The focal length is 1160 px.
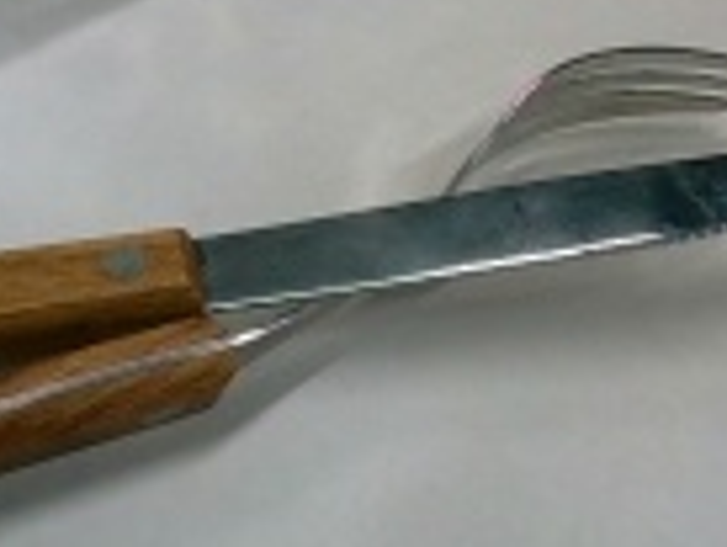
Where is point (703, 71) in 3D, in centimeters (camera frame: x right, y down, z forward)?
(5.8, -3.4, 21.1)

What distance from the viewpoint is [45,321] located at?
14.6 cm

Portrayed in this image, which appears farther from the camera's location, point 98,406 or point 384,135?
point 384,135

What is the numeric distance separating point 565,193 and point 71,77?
0.277 feet

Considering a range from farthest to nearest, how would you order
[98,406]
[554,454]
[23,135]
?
[23,135], [554,454], [98,406]

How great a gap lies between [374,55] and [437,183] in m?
0.032

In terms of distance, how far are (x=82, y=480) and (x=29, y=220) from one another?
46 mm

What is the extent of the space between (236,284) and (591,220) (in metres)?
0.051

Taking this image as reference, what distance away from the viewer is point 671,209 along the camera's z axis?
169 mm

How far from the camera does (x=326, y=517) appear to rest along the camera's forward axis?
149mm

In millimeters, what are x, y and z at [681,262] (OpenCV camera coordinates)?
(50, -1, 189)

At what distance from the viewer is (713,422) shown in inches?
6.68

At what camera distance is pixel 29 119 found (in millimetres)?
186

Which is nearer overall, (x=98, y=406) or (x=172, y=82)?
(x=98, y=406)

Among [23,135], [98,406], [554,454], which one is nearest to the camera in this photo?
[98,406]

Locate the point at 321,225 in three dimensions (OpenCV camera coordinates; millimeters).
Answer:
(-6, -6, 163)

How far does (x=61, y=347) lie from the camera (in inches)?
5.83

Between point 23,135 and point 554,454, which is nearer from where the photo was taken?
point 554,454

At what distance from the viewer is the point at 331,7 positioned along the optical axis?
217mm

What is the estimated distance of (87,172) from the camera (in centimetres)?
18.1

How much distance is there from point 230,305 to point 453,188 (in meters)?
0.045

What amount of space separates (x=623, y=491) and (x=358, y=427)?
0.122 feet

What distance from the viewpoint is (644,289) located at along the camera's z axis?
0.604 feet
